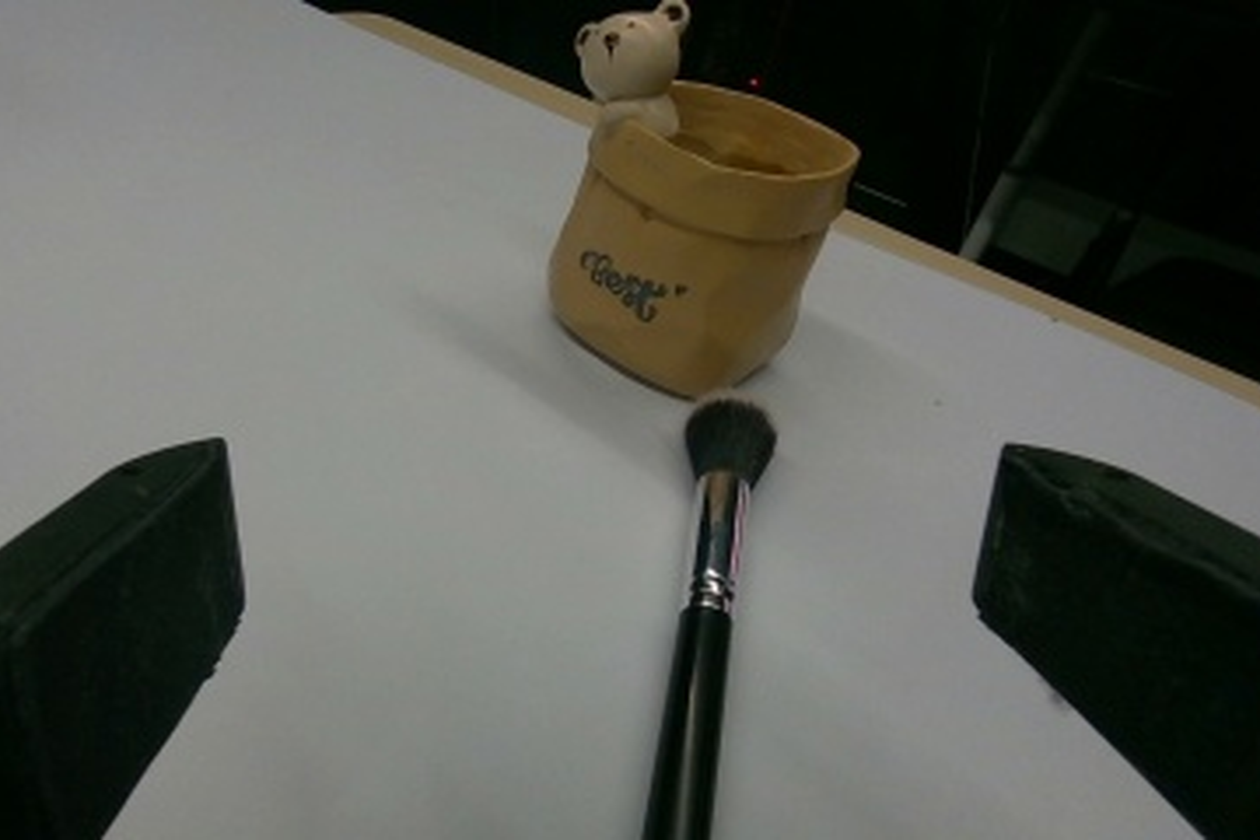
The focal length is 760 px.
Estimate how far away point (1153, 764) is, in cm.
6.9
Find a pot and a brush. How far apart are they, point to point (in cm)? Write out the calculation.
Pot: at (701, 232), depth ≈ 21.0 cm
Brush: at (712, 593), depth ≈ 17.0 cm
Difference across the image ≈ 9.1 cm
Depth difference = 21.0 − 17.0 = 4.0 cm
Straight-line distance = √(difference across the image² + depth difference²) = √(9.1² + 4.0²) = 9.9 cm
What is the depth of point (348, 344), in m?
0.244
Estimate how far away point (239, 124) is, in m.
0.378
